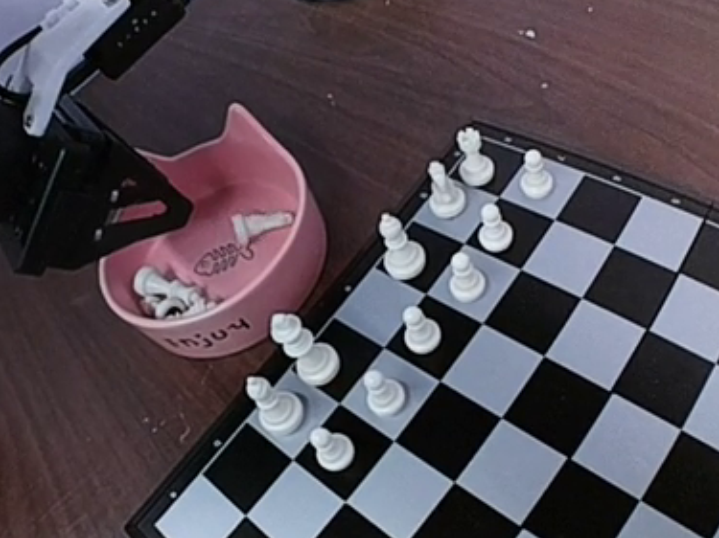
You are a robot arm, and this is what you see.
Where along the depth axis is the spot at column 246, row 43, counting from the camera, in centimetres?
~51.1cm
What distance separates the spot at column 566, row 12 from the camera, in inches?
~16.0in
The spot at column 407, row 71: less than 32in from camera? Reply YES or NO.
YES
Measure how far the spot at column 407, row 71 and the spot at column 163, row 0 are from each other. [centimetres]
~19.5cm
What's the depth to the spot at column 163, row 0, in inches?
~10.4in
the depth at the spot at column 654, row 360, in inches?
~9.5in
